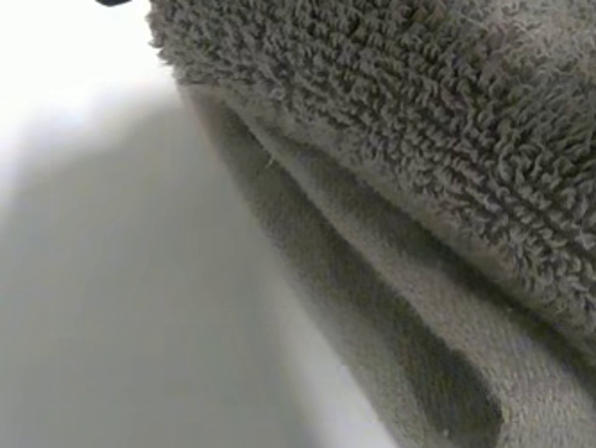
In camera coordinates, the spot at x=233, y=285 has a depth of 5.6 inches.
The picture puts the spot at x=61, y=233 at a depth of 6.4 inches.
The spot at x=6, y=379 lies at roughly 5.0 inches from the camera.
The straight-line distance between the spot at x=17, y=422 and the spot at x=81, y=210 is 2.4 inches.
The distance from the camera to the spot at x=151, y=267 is 5.9 inches.
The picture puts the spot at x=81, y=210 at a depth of 6.7 inches.
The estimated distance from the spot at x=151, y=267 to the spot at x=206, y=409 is 1.6 inches.
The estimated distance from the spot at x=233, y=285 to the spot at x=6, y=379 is 1.6 inches.
